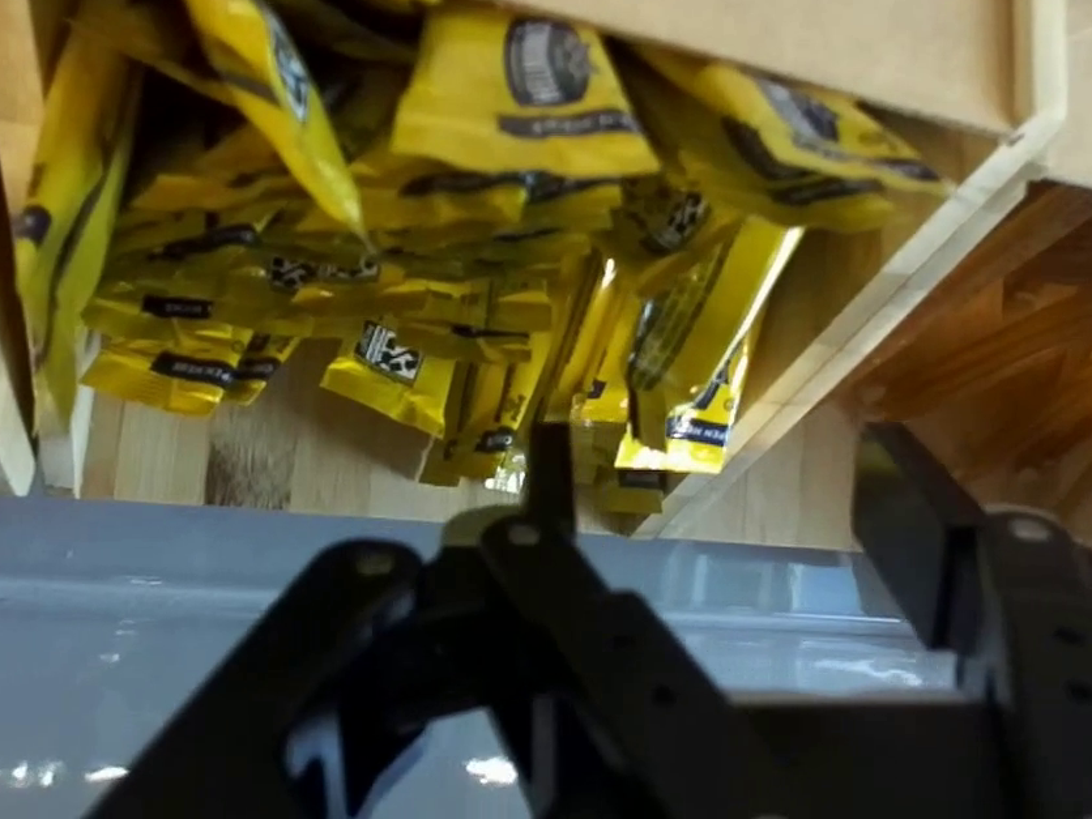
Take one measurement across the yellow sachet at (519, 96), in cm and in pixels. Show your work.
Actual size ≈ 2.8 cm
Edges: (415, 72), (639, 124)
Size in the image = √((639 - 415)² + (124 - 72)²) = 230 px
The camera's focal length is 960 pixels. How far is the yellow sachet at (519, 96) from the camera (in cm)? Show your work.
Distance = focal length × actual size / size in the image = 960 × 2.8 / 230 = 11.7 cm
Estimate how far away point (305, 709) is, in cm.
9.2
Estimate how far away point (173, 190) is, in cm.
13.7
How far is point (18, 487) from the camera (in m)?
0.211
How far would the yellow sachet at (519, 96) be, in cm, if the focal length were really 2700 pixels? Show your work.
Distance = focal length × actual size / size in the image = 2700 × 2.8 / 230 = 32.9 cm
